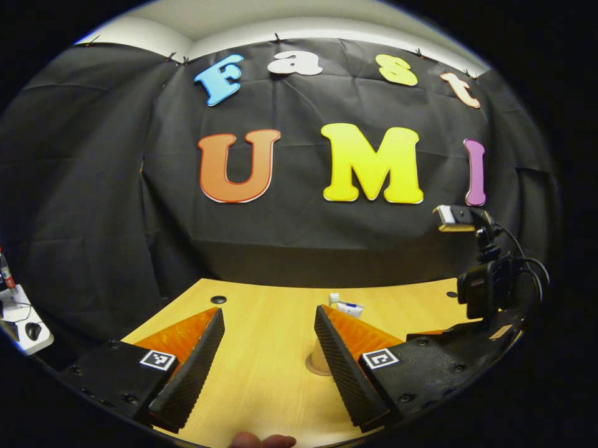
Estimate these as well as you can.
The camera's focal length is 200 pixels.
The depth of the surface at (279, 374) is 251 mm.
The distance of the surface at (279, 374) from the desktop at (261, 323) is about 163 mm.
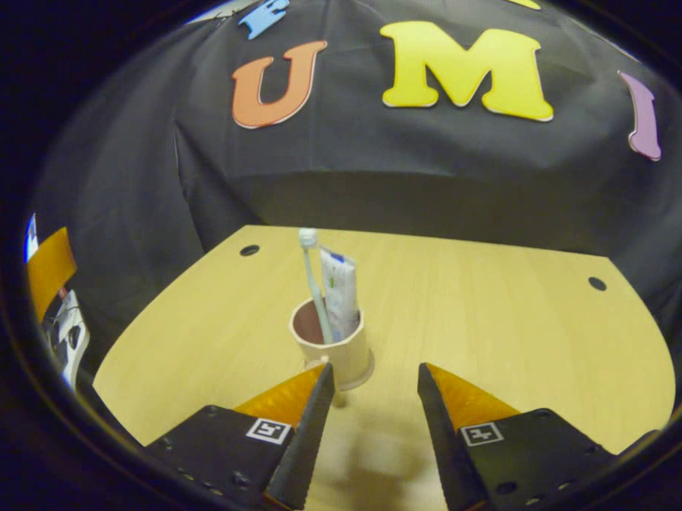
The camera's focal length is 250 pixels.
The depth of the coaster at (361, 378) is 251 mm.
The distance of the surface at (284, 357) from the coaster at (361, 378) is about 113 mm.
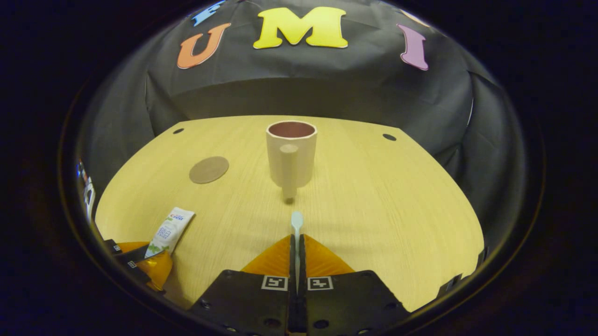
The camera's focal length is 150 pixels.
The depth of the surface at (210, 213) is 209 mm.
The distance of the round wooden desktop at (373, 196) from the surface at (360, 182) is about 41 mm.
